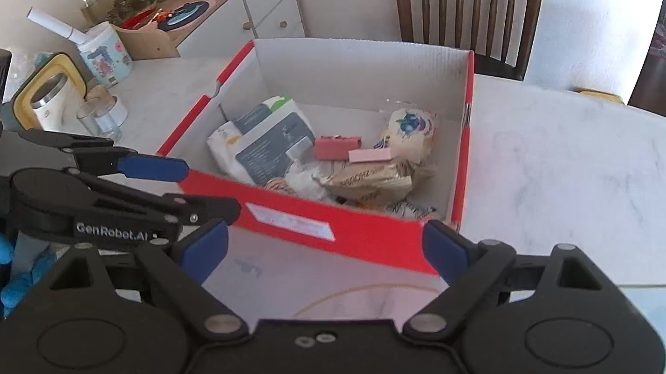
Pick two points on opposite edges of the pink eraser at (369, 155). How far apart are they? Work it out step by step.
Physical span ≈ 4.2 cm
Endpoints: (349, 157), (391, 154)
Span in pixels = √((391 - 349)² + (157 - 154)²) = 42 px
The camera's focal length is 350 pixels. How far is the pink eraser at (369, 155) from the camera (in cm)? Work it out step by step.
Distance = focal length × physical span / span in pixels = 350 × 4.2 / 42 = 35.0 cm
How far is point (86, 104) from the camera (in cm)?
49.1
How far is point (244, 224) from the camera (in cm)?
36.2
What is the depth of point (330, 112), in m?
0.473
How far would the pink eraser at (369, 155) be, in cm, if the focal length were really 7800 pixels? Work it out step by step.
Distance = focal length × physical span / span in pixels = 7800 × 4.2 / 42 = 780.0 cm
